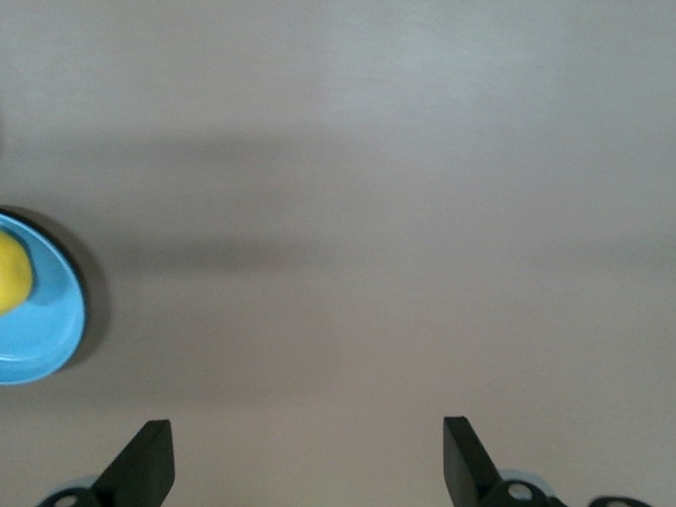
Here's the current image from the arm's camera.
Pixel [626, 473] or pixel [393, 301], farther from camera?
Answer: Measured from the camera, the farther of pixel [626, 473] and pixel [393, 301] is pixel [626, 473].
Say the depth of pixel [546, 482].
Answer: The estimated depth of pixel [546, 482] from the camera is 575 mm.
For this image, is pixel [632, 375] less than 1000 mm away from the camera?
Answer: yes
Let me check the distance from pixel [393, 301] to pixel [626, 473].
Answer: Between pixel [393, 301] and pixel [626, 473], the distance is 385 mm.
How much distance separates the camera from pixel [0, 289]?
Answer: Along the camera's viewing axis, pixel [0, 289] is 440 mm out.
